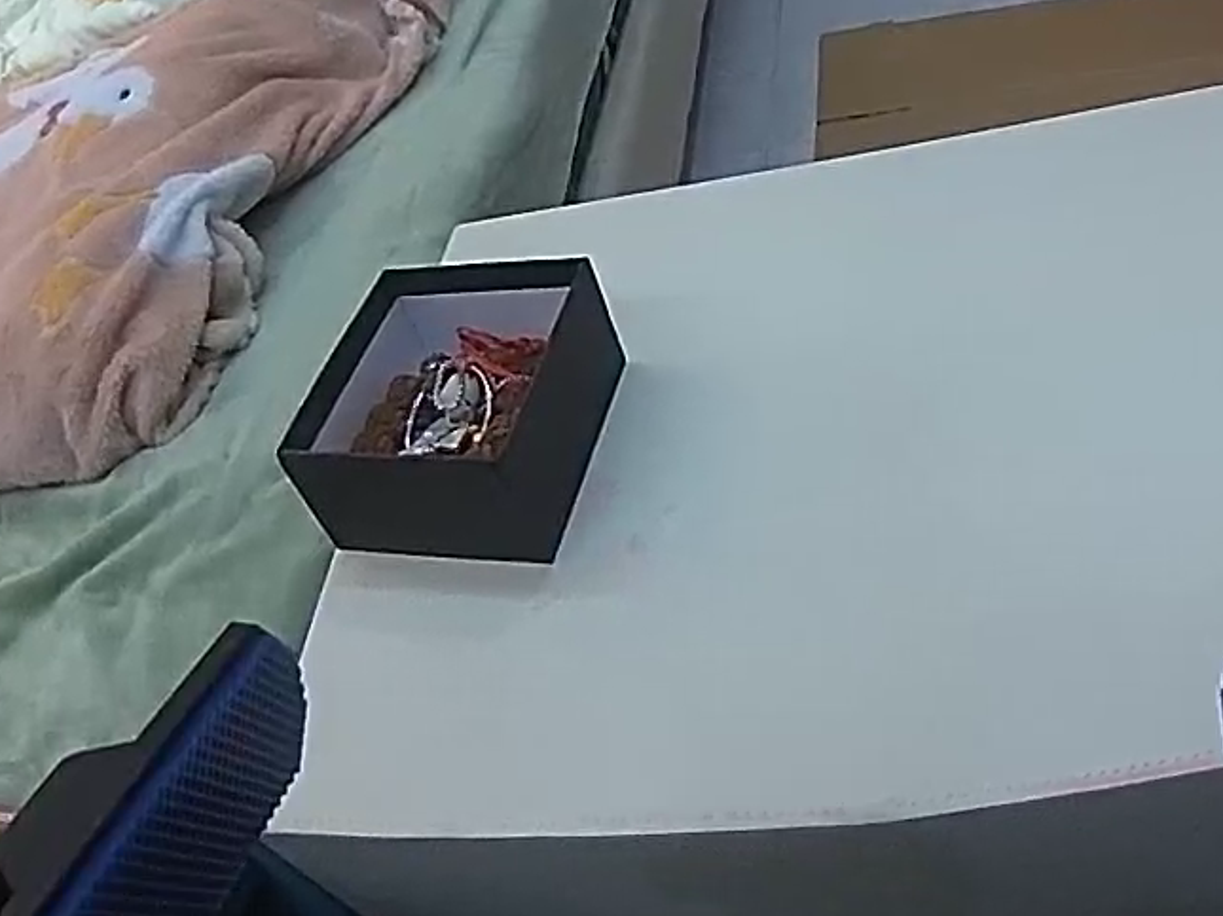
Operator: Could you tell me whether the black open box would fit into a gap 20cm wide?
Robot: yes
Operator: Depth to the low white table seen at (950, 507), please. Tell me briefly.
Robot: The low white table sits about 41.8cm away.
